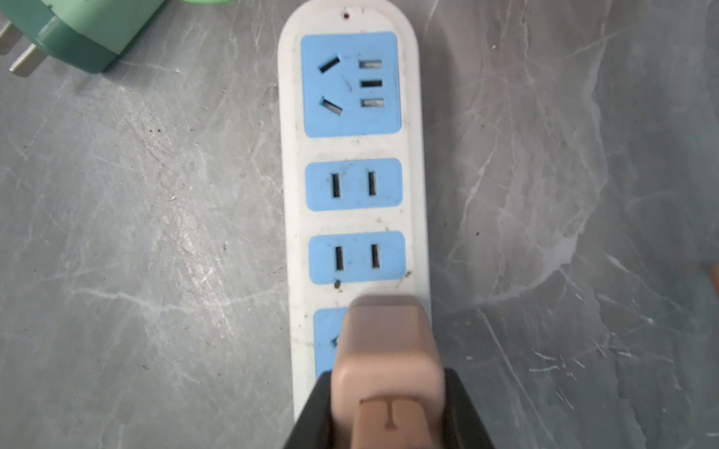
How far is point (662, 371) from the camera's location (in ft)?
0.489

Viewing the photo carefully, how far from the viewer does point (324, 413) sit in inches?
3.22

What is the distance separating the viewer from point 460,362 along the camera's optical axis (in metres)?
0.155

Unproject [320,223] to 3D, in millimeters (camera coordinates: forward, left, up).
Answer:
(123, 13, 1)

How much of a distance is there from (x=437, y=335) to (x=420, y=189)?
0.220 feet

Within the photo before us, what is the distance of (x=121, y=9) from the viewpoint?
0.135 meters

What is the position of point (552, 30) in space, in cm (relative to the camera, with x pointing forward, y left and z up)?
(14.0, -8.6, 8.1)

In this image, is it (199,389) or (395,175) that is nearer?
(395,175)

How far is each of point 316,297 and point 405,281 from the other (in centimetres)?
3.2

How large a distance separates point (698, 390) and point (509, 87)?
0.154m

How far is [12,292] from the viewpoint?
0.539 ft

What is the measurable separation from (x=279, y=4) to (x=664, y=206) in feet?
0.625

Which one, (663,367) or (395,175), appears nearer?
(395,175)

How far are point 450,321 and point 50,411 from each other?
175 millimetres

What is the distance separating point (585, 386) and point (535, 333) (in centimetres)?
3.2

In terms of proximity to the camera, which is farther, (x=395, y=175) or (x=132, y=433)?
(x=132, y=433)

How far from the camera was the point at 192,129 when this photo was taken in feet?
0.503

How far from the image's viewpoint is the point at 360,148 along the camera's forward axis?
12.1 centimetres

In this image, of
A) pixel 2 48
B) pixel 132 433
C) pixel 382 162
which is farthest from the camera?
pixel 132 433

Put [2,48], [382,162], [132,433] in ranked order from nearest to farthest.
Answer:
[382,162]
[2,48]
[132,433]

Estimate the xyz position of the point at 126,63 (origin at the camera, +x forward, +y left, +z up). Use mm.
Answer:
(153, 99, 65)

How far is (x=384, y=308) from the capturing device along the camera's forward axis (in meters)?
0.106

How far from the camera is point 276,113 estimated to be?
0.150m
